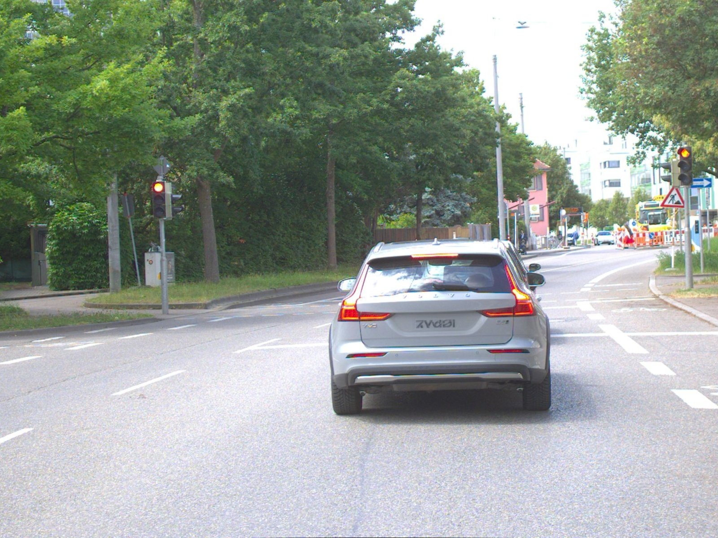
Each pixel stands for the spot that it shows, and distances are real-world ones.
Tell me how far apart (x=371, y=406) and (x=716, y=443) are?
123 inches

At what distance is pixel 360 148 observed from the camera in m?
54.6

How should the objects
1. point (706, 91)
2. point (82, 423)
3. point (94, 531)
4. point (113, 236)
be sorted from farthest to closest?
point (113, 236), point (706, 91), point (82, 423), point (94, 531)

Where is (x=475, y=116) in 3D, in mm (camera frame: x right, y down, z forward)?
(4906, -6409, 64829)

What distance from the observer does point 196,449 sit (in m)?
11.6

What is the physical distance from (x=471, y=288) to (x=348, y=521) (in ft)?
19.3

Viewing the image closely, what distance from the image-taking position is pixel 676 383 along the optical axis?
15.5 m

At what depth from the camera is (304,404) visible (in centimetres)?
1454

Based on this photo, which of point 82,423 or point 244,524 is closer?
point 244,524

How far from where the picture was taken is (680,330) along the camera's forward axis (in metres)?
23.1

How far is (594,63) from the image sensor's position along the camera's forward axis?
47.5 meters

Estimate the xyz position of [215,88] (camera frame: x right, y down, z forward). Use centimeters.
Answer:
(-401, -503, 4293)

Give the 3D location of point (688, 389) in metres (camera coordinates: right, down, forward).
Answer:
(3.21, 1.17, 15.01)

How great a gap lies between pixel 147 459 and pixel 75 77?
2242 cm

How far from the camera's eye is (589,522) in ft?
27.2

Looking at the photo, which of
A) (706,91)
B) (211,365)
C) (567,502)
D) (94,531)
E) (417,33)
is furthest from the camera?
(417,33)

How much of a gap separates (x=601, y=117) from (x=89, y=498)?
4130 cm

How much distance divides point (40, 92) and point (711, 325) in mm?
15135

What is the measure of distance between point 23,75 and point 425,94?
82.6 ft

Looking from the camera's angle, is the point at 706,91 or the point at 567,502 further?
the point at 706,91

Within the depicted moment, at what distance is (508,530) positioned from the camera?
8.07 meters

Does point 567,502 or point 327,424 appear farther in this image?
point 327,424

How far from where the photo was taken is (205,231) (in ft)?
180
